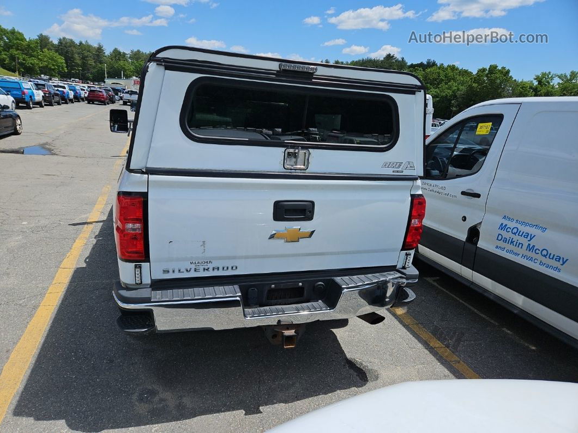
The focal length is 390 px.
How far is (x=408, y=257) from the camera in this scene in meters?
3.15

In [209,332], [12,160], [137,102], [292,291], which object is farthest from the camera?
[12,160]

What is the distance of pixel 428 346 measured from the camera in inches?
138

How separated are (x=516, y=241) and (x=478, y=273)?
53cm

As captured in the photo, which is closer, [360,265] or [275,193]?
[275,193]

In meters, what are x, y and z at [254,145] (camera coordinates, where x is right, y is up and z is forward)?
(-0.23, 0.47, 2.54)

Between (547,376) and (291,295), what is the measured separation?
7.58 feet

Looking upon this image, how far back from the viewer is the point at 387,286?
9.50 ft

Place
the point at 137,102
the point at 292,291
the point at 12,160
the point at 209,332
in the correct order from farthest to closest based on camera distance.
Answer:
the point at 12,160
the point at 209,332
the point at 292,291
the point at 137,102

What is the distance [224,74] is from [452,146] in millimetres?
3122

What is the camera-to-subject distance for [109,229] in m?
5.79

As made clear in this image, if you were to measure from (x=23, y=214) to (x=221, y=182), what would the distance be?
5264mm

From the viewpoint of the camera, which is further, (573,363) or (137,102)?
(573,363)

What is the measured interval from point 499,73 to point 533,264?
57.6 m

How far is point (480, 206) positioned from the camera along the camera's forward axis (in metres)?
3.85

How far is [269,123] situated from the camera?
9.55 feet

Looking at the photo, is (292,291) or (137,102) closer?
(137,102)

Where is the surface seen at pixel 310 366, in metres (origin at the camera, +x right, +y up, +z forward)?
(0.17, -1.21, 3.13)

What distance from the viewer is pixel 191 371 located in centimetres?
295

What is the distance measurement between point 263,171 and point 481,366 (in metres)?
2.49

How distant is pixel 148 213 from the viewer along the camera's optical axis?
2330 mm

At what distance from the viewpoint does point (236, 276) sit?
269 centimetres

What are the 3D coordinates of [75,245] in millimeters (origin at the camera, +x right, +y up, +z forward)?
(-2833, -383, 5160)
